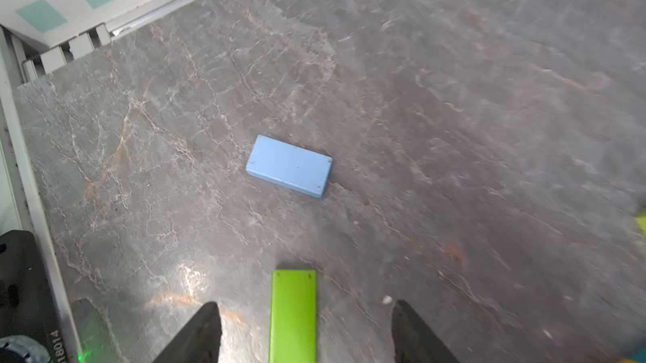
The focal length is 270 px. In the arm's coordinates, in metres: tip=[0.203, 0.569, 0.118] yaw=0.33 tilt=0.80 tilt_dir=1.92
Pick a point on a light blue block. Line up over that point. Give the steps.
Light blue block: at (282, 163)
Spot straight below the gripper: (310, 300)
Gap right in the picture ≈ -0.022 m
Gap up in the picture ≈ 0.088 m
Picture right, in the arm's axes = (cos(yaw), sin(yaw)) = (cos(0.33), sin(0.33)) = (0.946, 0.324)
Picture up, in the arm's axes = (-sin(yaw), cos(yaw)) = (-0.324, 0.946)
Move = gap right × picture right + gap up × picture up = -0.022 × (0.946, 0.324) + 0.088 × (-0.324, 0.946) = (-0.049, 0.076) m
Target = tip + move = (0.203, 0.569) + (-0.049, 0.076) = (0.154, 0.645) m
Distance to move = √((-0.049)² + 0.076²) = 0.090 m
Lined up before the move (within 0.02 m)? 0.090 ≥ 0.02, so no
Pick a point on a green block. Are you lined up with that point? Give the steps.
Green block: at (293, 302)
Spot straight below the gripper: (310, 300)
Gap right in the picture ≈ -0.011 m
Gap up in the picture ≈ -0.001 m
Picture right, in the arm's axes = (cos(yaw), sin(yaw)) = (cos(0.33), sin(0.33)) = (0.946, 0.324)
Picture up, in the arm's axes = (-sin(yaw), cos(yaw)) = (-0.324, 0.946)
Move = gap right × picture right + gap up × picture up = -0.011 × (0.946, 0.324) + (-0.001) × (-0.324, 0.946) = (-0.010, -0.005) m
Target = tip + move = (0.203, 0.569) + (-0.010, -0.005) = (0.193, 0.564) m
Distance to move = √((-0.010)² + (-0.005)²) = 0.011 m
Lined up (within 0.02 m)? 0.011 < 0.02, so yes
